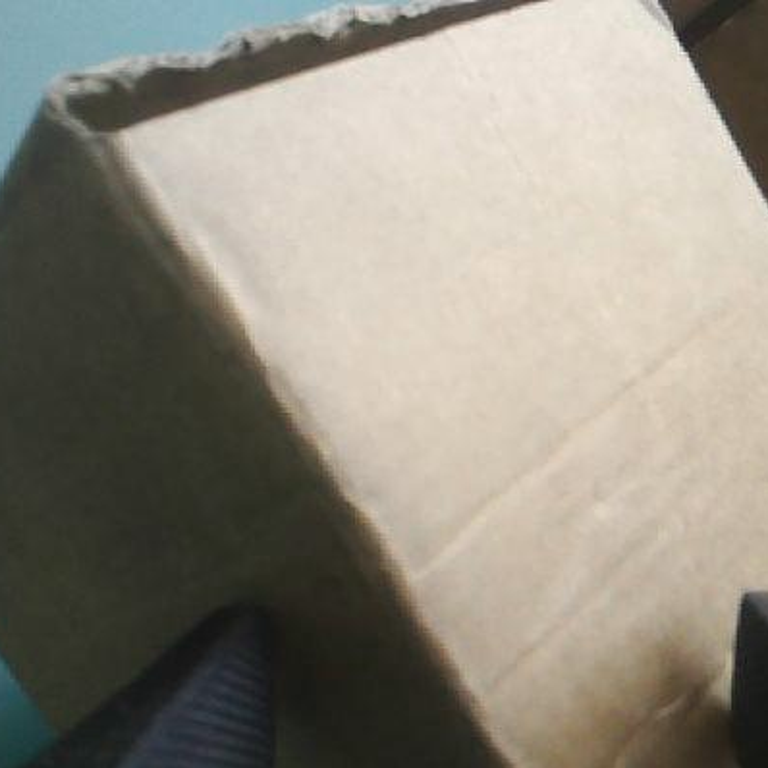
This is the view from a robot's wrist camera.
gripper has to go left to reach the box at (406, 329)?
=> yes
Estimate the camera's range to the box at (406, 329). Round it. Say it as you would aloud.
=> five inches
